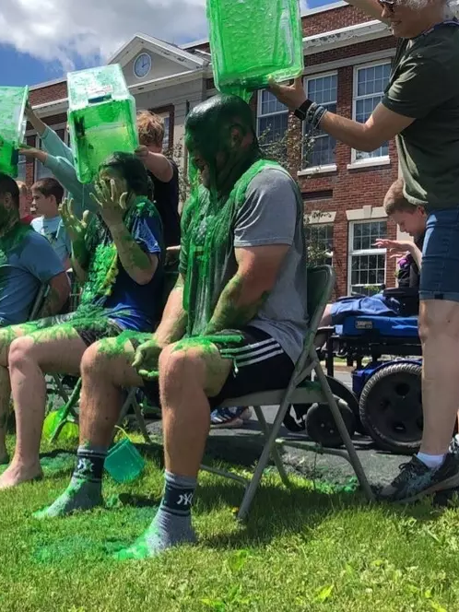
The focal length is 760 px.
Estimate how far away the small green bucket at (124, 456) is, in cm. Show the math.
Endpoints: (112, 446), (136, 479)
True span ≈ 18.7 cm
Apparent span = √((136 - 112)² + (479 - 446)²) = 41 px
Distance = focal length · true span / apparent span = 760 · 18.7 / 41 = 346.6 cm
